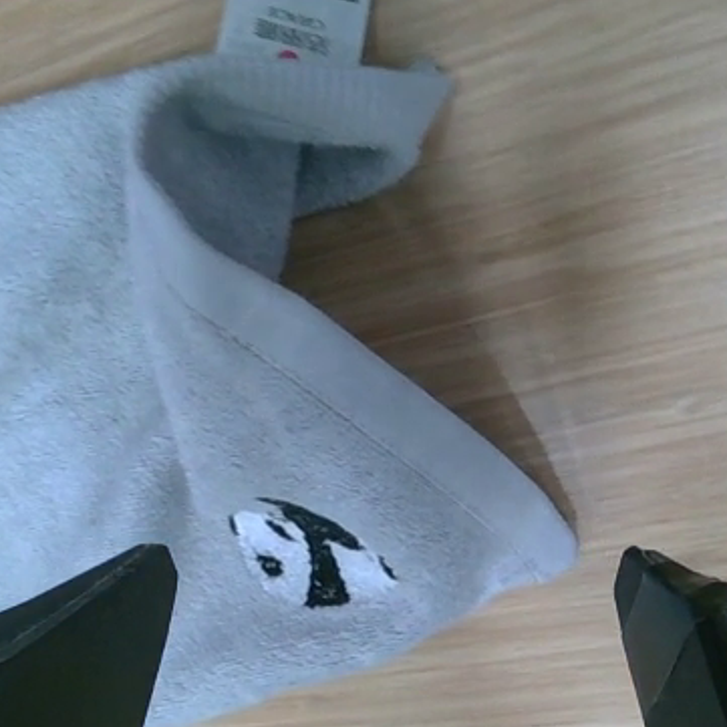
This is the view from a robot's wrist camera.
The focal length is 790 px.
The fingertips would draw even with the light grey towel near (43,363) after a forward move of 92 millimetres.
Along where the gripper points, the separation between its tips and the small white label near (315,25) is 109 millimetres.
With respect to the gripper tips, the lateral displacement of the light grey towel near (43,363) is 106 millimetres left.
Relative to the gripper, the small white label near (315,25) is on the left.
